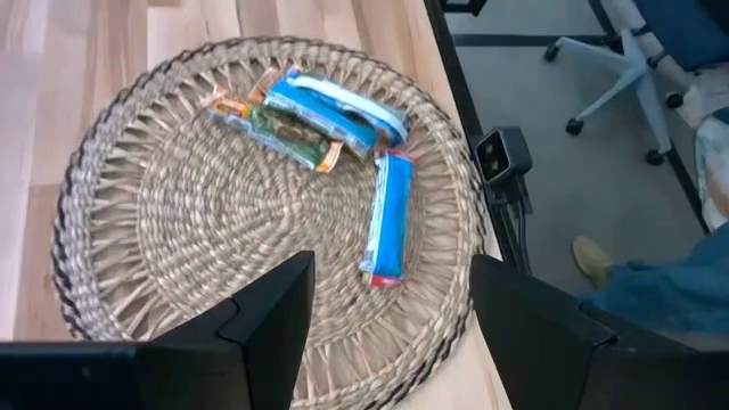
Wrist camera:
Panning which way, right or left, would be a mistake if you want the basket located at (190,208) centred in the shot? right
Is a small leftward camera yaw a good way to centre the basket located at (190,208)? yes
